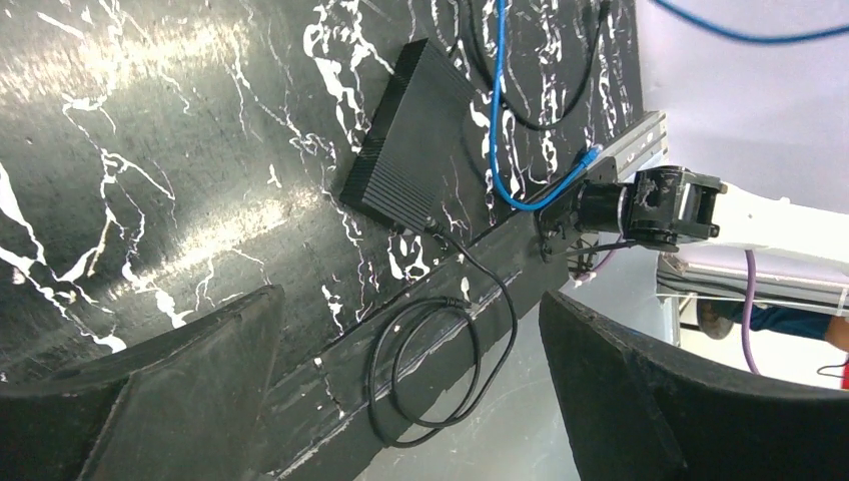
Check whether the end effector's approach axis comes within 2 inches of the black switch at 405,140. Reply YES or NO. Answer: NO
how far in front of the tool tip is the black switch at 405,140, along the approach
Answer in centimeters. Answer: Approximately 18.8 centimeters
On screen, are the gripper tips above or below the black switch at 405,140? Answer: Below
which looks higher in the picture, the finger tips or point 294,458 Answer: The finger tips
